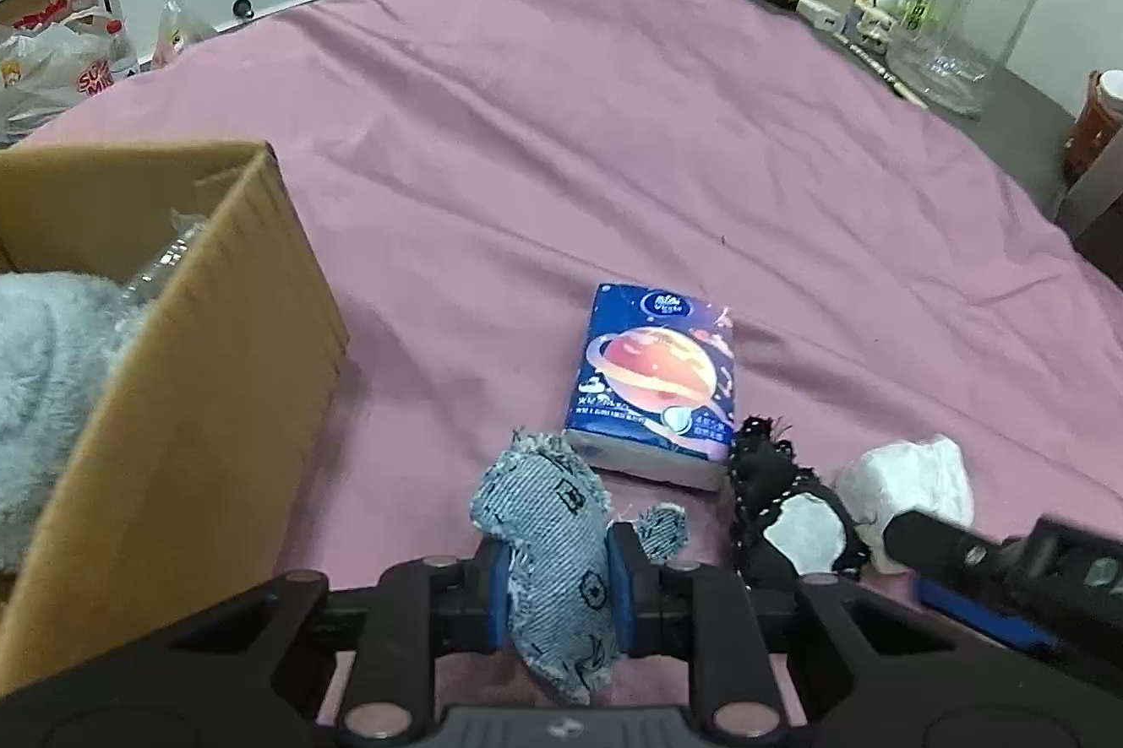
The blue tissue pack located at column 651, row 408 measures 0.048 m across.
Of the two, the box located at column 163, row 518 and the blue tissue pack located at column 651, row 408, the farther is the blue tissue pack.
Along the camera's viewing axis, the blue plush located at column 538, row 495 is 0.133 m out.
